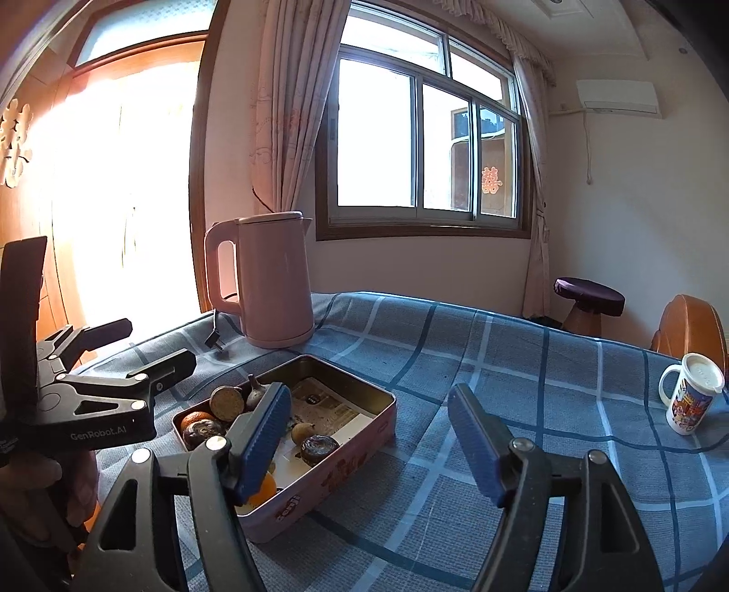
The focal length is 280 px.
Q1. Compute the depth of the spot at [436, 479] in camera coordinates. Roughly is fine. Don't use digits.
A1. nine inches

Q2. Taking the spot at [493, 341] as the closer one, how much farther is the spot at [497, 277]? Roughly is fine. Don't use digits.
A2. sixty inches

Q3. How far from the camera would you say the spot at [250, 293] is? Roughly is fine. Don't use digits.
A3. eighteen inches

